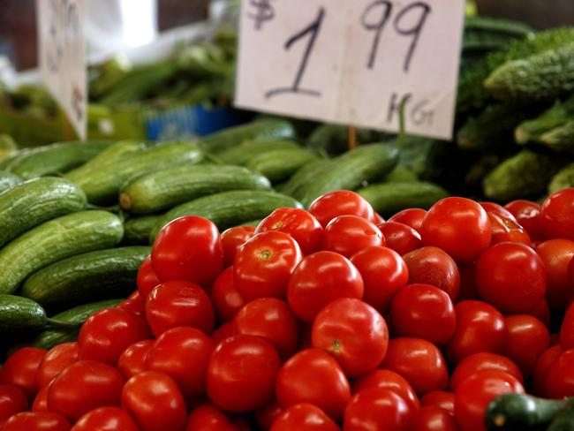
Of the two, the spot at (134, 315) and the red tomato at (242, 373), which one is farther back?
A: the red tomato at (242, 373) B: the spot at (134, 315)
B

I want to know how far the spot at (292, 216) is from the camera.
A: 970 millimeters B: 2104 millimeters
A

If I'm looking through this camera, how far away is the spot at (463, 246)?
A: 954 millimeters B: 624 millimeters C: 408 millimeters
A

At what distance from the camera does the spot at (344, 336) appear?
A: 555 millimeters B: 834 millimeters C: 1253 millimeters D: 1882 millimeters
B

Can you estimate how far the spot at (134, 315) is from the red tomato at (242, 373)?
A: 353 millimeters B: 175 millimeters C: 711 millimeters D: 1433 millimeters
B

